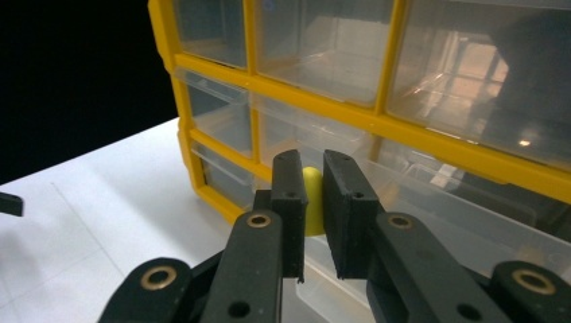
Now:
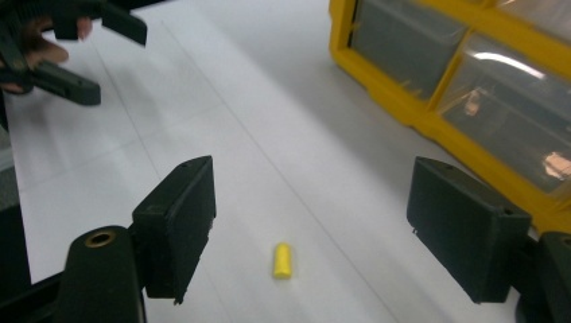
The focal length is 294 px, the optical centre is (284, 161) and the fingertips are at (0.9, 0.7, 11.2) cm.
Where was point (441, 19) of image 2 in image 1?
[240, 169]
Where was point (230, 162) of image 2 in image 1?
[102, 303]
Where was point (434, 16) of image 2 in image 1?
[236, 168]
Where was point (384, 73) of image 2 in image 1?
[231, 201]
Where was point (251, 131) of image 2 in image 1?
[124, 269]
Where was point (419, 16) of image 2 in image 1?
[229, 168]
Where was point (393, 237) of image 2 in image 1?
out of view
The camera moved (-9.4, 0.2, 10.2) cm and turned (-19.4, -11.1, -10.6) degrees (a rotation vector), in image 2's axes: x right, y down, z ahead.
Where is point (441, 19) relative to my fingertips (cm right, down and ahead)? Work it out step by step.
Match in image 1: (240, 169)
Lens distortion: small
With the camera's turn undone = (240, 169) rotated by (19.4, 11.1, 10.6) degrees = (306, 64)
Parallax in x = 306 - 441 = -135 px
Pixels from centre = 306 - 284 = 22 px
Depth = (focal length * move right - pixels from centre * move ahead) / parallax = (294 * (-9.4) - 22 * 10.2) / (-135) = (-2763.6 - 224.4) / (-135) = -2988 / (-135) = 22.1 cm
Right of the camera ~ 11.9 cm
Down from the camera ~ -10.8 cm
From the fingertips = (right, down, depth) - fingertips = (11.9, -10.8, 22.1) - (0.9, 0.7, 11.2) = (11.0, -11.5, 10.9) cm
Between the fingers? no
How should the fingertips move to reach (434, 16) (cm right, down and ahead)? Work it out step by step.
Match in image 1: (236, 168)
Lens distortion: small
With the camera's turn undone = (236, 168) rotated by (19.4, 11.1, 10.6) degrees = (302, 62)
Parallax in x = 302 - 434 = -132 px
Pixels from centre = 302 - 284 = 18 px
Depth = (focal length * move right - pixels from centre * move ahead) / parallax = (294 * (-9.4) - 18 * 10.2) / (-132) = (-2763.6 - 183.6) / (-132) = -2947.2 / (-132) = 22.3 cm
Right of the camera ~ 11.5 cm
Down from the camera ~ -11.1 cm
From the fingertips = (right, down, depth) - fingertips = (11.5, -11.1, 22.3) - (0.9, 0.7, 11.2) = (10.6, -11.8, 11.1) cm
Between the fingers? no
